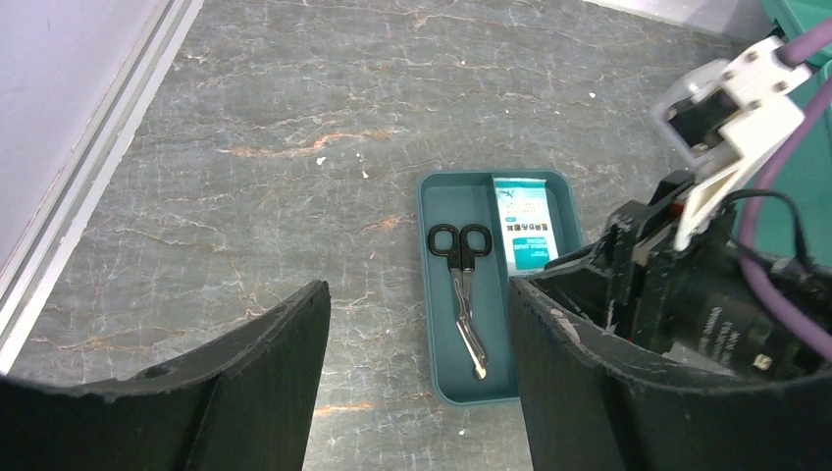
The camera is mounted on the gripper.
Q1. Should you shift left or right to be lined up with the tray at x=457, y=200?
A1. Right

Q2. How far must the end effector move forward until its tips are level with the tray at x=457, y=200?
A2. 8.8 in

